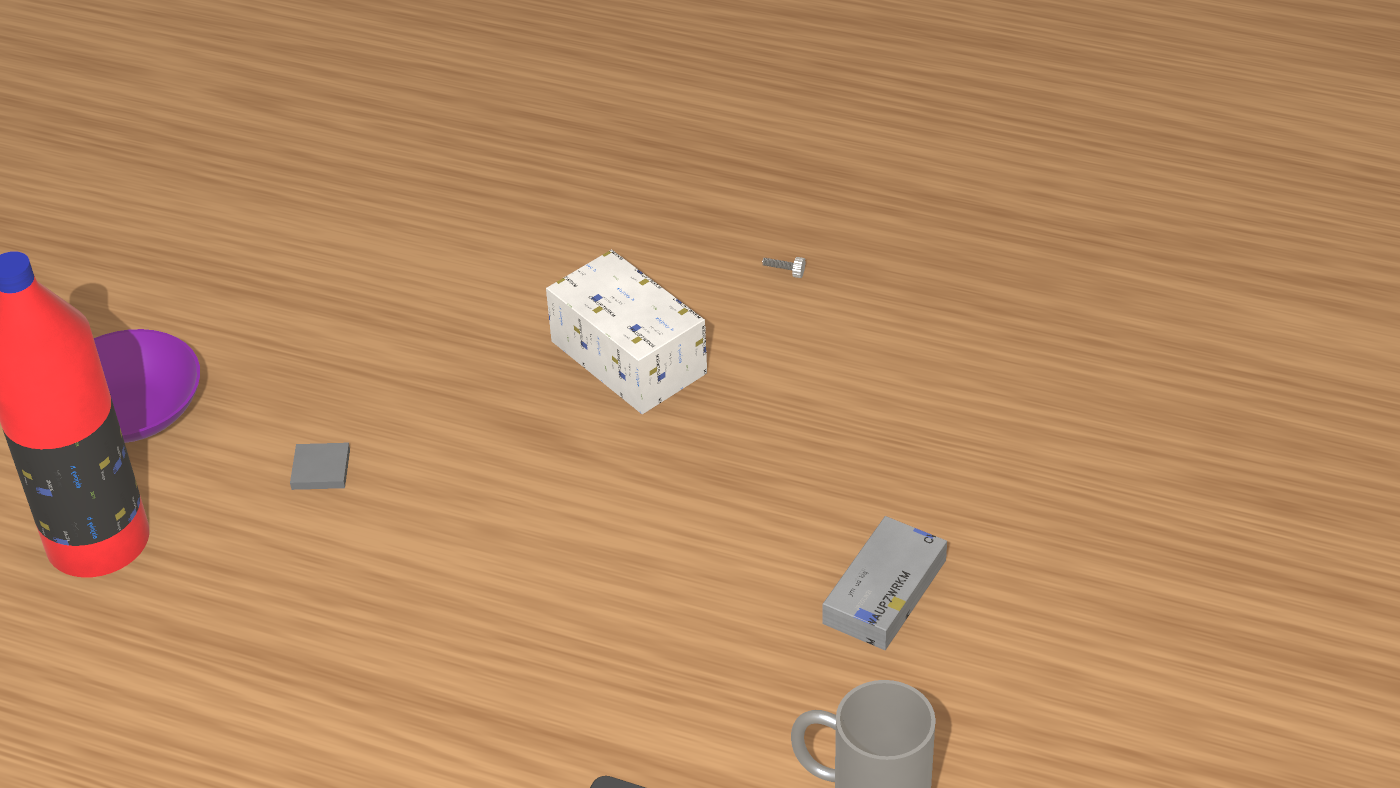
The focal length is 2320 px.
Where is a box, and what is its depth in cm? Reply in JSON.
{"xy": [627, 331], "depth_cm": 203.8}
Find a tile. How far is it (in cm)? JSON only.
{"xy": [320, 466], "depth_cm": 201.5}
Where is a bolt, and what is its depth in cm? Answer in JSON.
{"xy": [781, 264], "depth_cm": 217.8}
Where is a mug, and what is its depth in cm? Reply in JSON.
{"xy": [875, 731], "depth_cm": 173.5}
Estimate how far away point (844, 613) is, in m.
1.857
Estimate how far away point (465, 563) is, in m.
1.942
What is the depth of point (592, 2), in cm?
250.7
